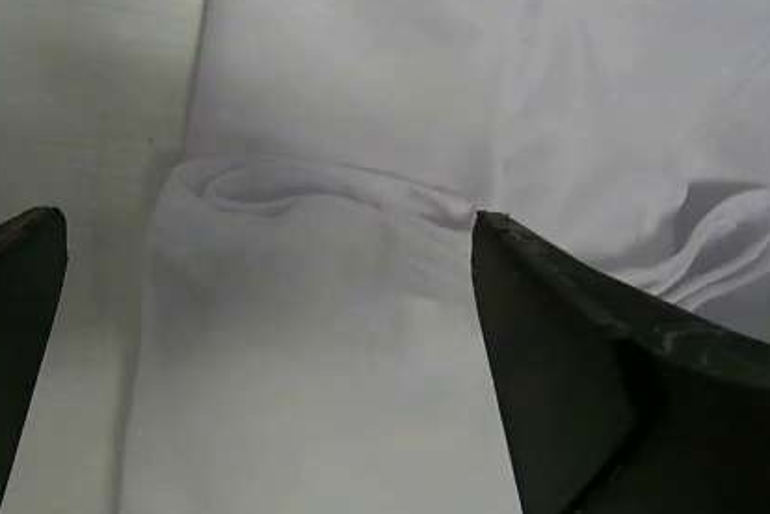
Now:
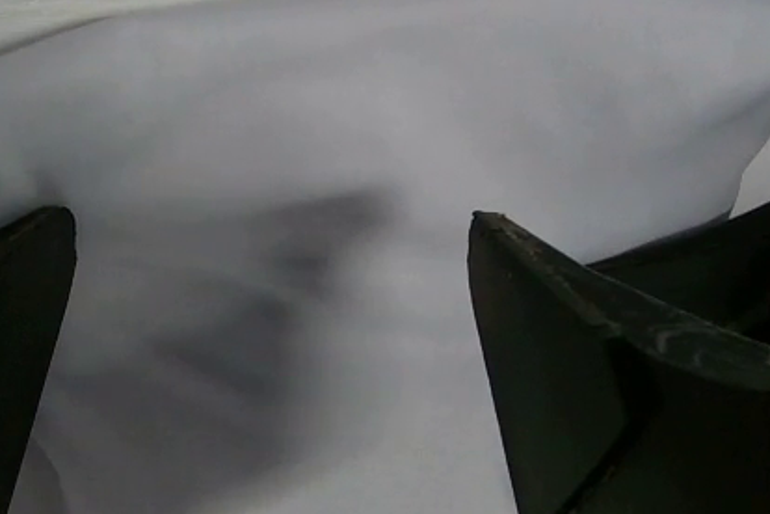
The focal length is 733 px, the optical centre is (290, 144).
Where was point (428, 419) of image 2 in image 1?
hidden
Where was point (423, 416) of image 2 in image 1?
hidden
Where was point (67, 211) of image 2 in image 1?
on the gripper
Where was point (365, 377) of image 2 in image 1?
hidden
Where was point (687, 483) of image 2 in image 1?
on the gripper
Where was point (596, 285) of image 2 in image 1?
on the gripper
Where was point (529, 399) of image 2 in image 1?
on the gripper
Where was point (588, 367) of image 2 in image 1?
on the gripper
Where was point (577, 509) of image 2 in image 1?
on the gripper
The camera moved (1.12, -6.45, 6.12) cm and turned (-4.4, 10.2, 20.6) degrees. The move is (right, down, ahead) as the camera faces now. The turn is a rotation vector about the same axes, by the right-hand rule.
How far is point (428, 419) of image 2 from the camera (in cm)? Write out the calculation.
In image 1: hidden, so can't triangulate
Depth by eye ≈ 23.4 cm
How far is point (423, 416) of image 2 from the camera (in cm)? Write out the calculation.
In image 1: hidden, so can't triangulate
Depth by eye ≈ 23.3 cm
